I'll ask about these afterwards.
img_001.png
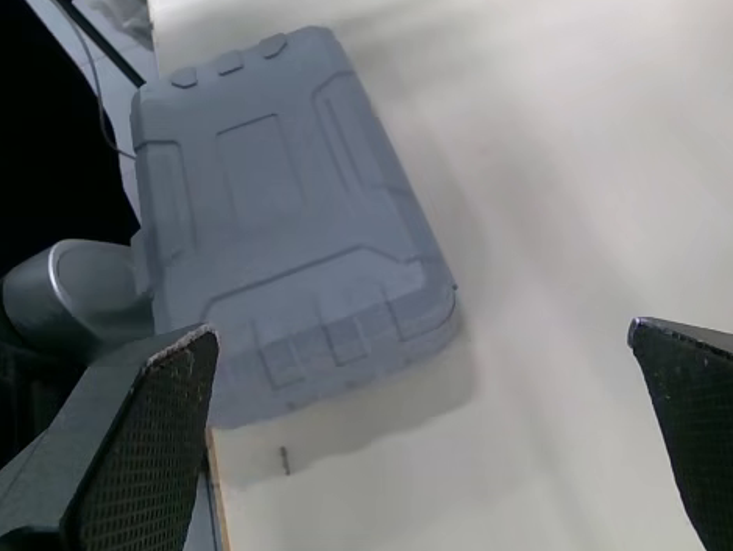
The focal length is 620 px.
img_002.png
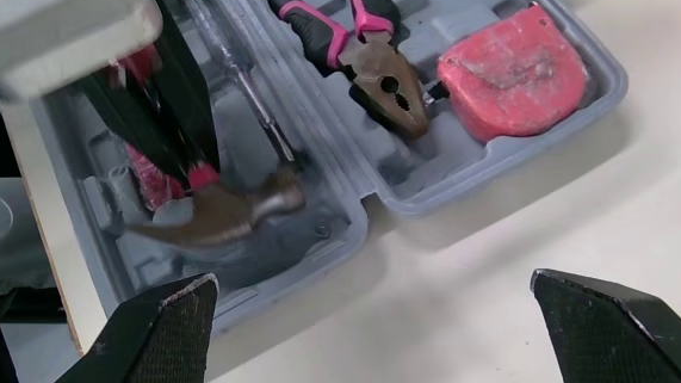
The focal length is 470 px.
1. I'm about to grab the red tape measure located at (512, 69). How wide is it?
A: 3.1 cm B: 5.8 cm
B: 5.8 cm
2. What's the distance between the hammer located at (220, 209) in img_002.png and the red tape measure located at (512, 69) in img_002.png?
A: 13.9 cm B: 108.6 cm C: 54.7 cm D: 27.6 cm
A: 13.9 cm
